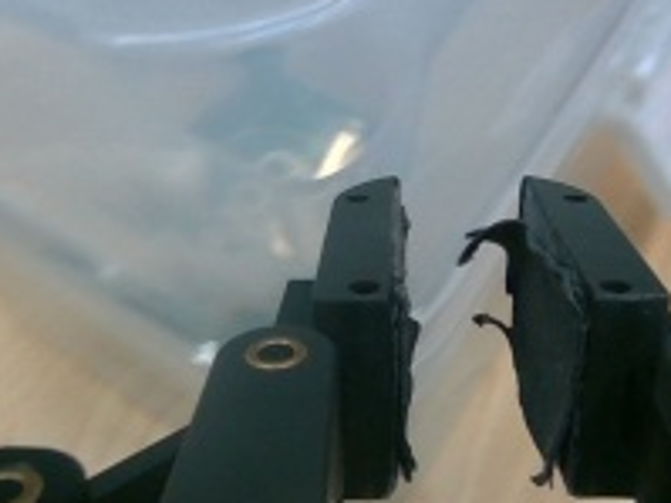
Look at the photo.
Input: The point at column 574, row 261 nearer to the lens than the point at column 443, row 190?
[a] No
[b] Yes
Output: b
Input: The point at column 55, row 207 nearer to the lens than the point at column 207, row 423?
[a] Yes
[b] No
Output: b
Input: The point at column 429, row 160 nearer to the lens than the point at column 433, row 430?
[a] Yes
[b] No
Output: b
